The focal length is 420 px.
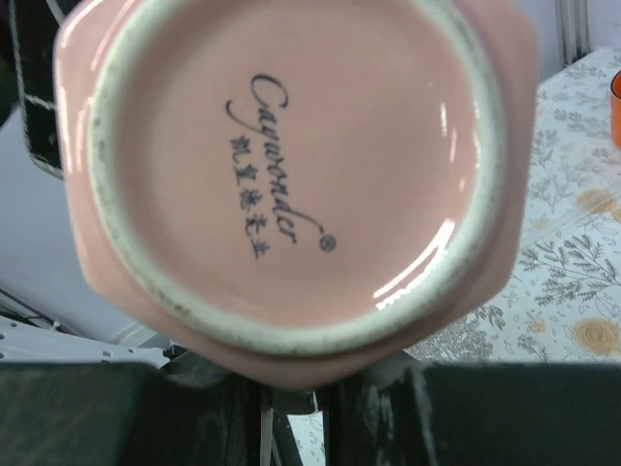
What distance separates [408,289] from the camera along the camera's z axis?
63mm

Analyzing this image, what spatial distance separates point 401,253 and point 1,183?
2.268 ft

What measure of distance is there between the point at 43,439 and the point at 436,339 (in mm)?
504

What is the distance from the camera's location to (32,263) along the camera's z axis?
0.66 meters

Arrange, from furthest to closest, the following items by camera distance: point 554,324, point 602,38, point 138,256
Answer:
point 602,38, point 554,324, point 138,256

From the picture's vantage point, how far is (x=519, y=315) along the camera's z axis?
46.8 cm

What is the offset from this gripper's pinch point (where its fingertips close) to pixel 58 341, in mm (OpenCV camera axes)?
(-236, 83, 241)

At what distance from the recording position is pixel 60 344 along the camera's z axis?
1.279ft

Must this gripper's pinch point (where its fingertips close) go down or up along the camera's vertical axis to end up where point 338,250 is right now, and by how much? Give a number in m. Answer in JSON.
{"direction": "up", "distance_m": 0.017}

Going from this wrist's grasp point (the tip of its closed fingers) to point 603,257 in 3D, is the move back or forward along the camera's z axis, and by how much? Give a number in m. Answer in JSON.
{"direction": "forward", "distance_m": 0.318}

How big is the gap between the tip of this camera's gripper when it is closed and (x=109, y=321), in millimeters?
727

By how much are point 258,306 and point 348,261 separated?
0.049ft

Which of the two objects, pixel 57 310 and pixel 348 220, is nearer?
pixel 348 220

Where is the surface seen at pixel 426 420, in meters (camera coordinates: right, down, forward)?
(0.009, 0.014, 0.031)

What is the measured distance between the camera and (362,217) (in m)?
0.06

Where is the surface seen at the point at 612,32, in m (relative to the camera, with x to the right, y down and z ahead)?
(0.474, -0.314, 0.665)

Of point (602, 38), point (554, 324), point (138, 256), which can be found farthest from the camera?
point (602, 38)

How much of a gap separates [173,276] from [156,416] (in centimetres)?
3.3

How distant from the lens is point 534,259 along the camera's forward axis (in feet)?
1.65

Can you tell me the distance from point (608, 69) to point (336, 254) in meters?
0.79

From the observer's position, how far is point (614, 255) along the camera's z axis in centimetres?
46.2

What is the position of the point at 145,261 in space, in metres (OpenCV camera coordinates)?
(-0.024, 0.004, 0.061)

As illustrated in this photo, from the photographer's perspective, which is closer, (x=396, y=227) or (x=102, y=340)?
(x=396, y=227)

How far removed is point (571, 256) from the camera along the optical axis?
1.589ft

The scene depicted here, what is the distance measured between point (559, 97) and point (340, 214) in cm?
74.1

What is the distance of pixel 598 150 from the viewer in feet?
1.85
